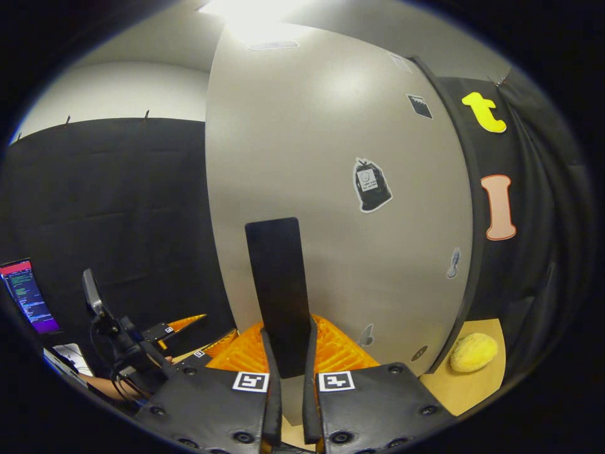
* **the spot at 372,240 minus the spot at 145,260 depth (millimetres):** -526
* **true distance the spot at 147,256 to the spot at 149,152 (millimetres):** 545
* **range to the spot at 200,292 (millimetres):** 860
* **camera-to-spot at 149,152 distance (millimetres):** 670
